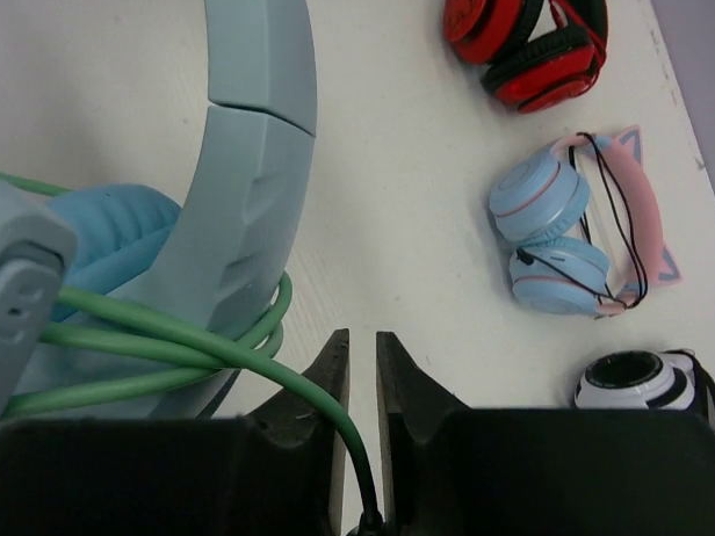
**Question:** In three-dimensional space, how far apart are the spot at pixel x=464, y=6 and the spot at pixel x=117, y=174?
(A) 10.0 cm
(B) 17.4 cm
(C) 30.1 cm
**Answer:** C

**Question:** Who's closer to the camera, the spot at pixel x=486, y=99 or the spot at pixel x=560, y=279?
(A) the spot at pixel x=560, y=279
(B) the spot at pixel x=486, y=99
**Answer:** A

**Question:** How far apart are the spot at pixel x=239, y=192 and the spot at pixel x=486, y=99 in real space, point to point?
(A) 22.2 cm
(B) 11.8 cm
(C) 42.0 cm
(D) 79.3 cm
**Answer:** C

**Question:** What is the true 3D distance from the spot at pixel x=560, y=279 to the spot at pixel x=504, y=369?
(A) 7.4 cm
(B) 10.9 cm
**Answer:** B

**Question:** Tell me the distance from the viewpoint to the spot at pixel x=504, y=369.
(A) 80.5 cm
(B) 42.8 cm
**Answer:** B

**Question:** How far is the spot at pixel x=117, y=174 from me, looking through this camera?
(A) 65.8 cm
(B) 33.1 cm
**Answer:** B

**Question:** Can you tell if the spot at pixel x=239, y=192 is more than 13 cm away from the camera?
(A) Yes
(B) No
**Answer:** B

